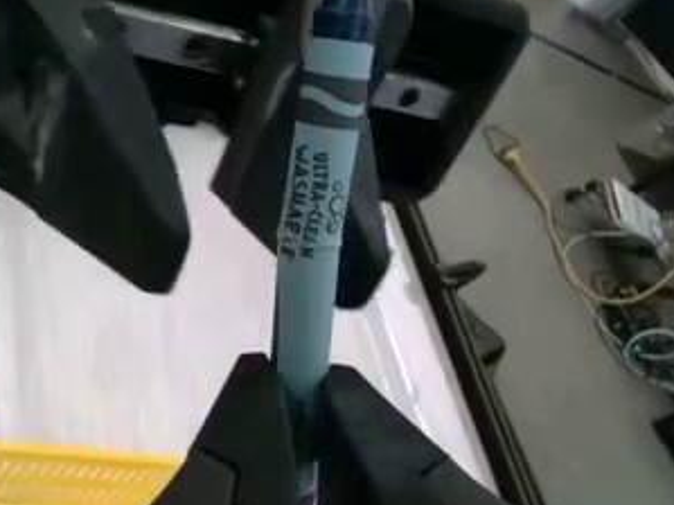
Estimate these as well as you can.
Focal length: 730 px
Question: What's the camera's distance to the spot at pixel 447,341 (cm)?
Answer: 74.1 centimetres.

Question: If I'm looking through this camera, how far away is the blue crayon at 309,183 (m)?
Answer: 0.102 metres.

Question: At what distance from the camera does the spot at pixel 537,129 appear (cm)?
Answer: 376.4 centimetres.

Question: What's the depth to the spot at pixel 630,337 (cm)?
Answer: 311.9 centimetres.

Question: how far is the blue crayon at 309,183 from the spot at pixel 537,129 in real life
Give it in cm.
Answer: 383.1 centimetres.

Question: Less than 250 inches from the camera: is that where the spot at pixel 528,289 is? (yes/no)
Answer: Yes.

